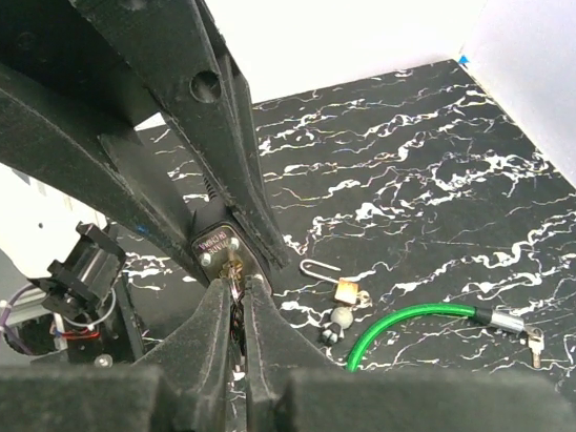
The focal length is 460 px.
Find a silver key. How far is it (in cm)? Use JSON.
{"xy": [535, 334], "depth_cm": 57.8}
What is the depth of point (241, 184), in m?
0.14
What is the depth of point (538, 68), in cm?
74.7
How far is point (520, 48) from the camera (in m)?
0.77
